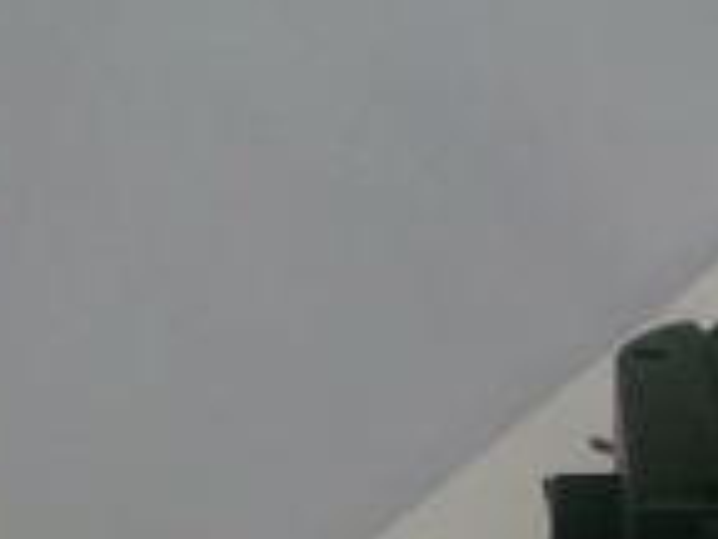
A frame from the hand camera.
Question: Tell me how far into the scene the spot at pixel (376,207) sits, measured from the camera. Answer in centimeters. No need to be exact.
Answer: That's 25 centimetres.

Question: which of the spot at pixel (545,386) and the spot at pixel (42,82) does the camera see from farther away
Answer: I think the spot at pixel (42,82).

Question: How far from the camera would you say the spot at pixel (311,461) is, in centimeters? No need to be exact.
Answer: Its depth is about 22 centimetres.

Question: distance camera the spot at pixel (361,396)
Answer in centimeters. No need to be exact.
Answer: Looks like 22 centimetres.

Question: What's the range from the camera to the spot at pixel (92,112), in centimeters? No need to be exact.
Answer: It's 27 centimetres away.

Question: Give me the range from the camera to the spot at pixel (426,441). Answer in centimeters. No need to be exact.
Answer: It's about 22 centimetres away.

